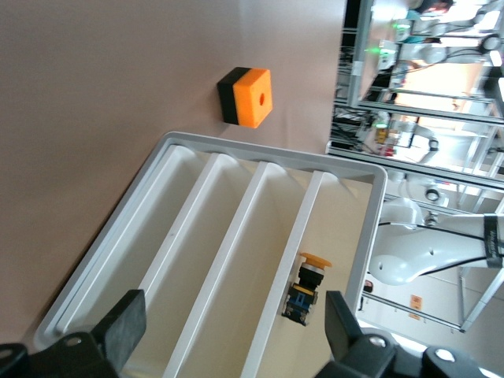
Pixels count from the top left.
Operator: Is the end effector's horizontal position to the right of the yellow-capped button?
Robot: No
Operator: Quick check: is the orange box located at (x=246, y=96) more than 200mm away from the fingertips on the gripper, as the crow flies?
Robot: Yes
